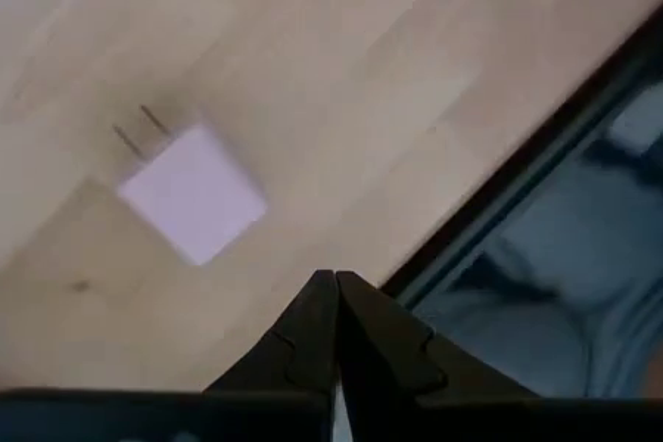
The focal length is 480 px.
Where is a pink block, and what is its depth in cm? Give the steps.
Pixel: (193, 192)
Opposite edges: (158, 154), (232, 241)
Size in the image = √((232 − 158)² + (241 − 154)²) = 114 px
Real size ≈ 4.2 cm
Depth = focal length × real size / size in the image = 480 × 4.2 / 114 = 17.7 cm
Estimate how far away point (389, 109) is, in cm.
21.4
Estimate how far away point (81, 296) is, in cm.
19.4
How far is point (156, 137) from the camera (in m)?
0.184
